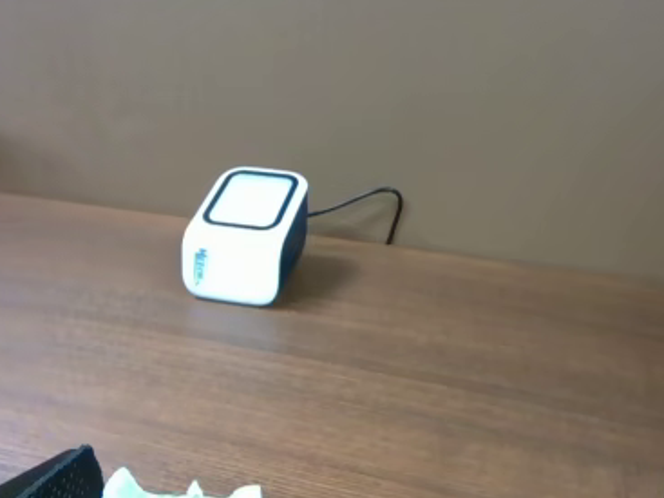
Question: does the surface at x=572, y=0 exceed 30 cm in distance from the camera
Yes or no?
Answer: Yes.

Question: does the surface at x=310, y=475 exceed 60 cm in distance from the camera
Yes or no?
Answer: No.

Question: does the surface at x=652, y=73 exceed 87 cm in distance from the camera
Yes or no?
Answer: No.

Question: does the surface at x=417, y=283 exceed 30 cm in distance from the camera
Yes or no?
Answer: Yes.

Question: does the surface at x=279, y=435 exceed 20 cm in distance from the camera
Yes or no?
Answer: Yes.

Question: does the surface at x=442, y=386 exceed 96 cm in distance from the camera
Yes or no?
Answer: No.

